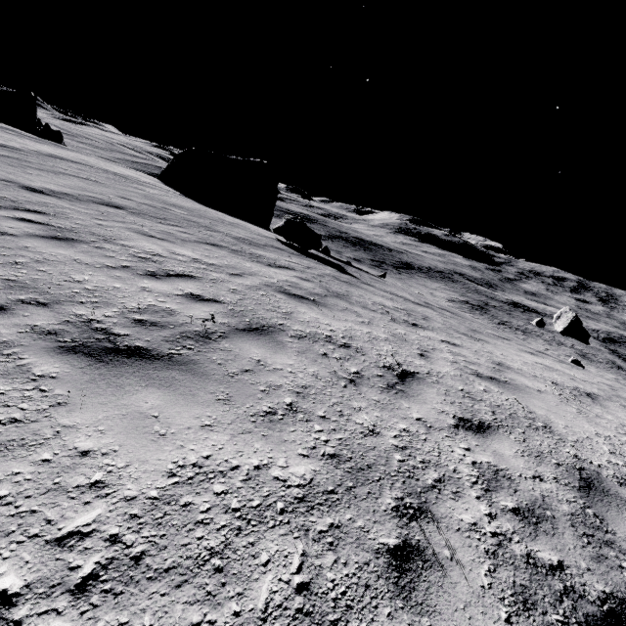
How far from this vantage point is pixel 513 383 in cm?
588

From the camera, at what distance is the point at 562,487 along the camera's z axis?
305 cm

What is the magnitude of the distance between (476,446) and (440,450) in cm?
56

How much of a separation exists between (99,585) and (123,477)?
0.56 meters

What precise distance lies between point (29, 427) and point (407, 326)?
23.5 feet

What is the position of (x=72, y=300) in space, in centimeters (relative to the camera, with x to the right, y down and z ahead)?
(-277, -14, 361)

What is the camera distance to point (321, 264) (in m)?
12.8

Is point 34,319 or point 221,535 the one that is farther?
point 34,319

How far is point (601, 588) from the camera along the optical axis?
81.4 inches

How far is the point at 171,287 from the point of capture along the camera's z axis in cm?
490

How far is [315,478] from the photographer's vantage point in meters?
2.24

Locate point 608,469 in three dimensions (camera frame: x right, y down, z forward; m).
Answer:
(3.50, 1.84, 3.70)

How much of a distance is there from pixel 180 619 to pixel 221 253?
7914 millimetres

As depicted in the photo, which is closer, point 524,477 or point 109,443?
point 109,443

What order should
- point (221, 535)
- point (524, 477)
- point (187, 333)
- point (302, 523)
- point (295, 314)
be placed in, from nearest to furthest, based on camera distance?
point (221, 535) < point (302, 523) < point (524, 477) < point (187, 333) < point (295, 314)

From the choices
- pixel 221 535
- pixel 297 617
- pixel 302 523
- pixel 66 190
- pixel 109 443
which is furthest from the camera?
pixel 66 190

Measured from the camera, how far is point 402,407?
3623mm

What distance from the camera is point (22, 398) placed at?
84.9 inches

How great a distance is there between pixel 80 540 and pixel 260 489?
937 millimetres

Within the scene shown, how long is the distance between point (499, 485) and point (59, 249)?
260 inches

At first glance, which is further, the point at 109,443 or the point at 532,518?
the point at 532,518

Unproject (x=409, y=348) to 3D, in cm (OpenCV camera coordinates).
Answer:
(178, 66, 579)

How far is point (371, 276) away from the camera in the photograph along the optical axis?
16219 millimetres
